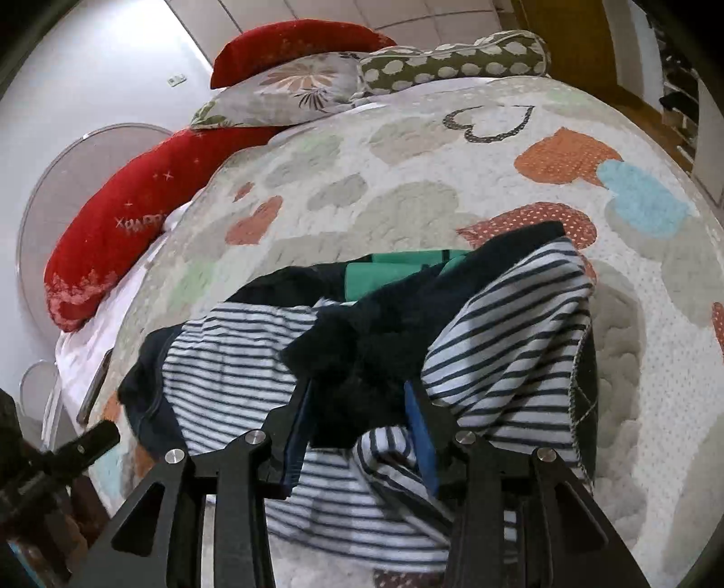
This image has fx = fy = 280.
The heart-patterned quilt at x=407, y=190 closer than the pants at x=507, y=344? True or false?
false
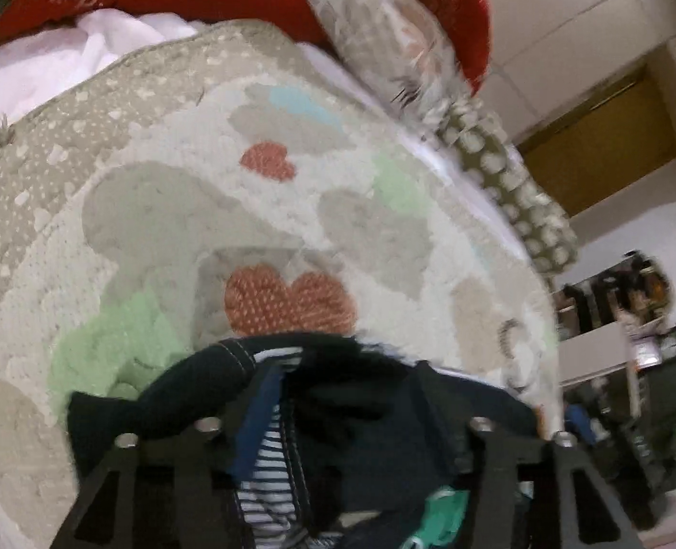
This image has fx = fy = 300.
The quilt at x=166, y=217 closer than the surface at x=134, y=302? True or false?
false
